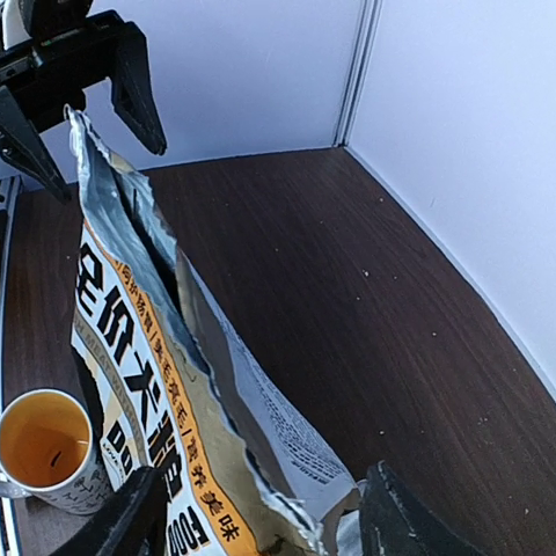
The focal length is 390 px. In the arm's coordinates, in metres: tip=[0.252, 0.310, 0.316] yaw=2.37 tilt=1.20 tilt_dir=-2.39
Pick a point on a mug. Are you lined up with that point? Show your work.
Mug: at (44, 445)
Going straight down, the gripper lands at: (247, 515)
Error right in the image ≈ -0.183 m
Error up in the image ≈ 0.085 m
Image right, in the arm's axes = (cos(yaw), sin(yaw)) = (cos(2.37), sin(2.37)) = (-0.717, 0.697)
Image up, in the arm's axes = (-sin(yaw), cos(yaw)) = (-0.697, -0.717)
Move = error right × image right + error up × image up = -0.183 × (-0.717, 0.697) + 0.085 × (-0.697, -0.717) = (0.072, -0.188) m
Target = tip + move = (0.252, 0.310) + (0.072, -0.188) = (0.324, 0.122) m
Length of the move = √(0.072² + (-0.188)²) = 0.201 m
Lined up (within 0.02 m)? 0.201 ≥ 0.02, so no
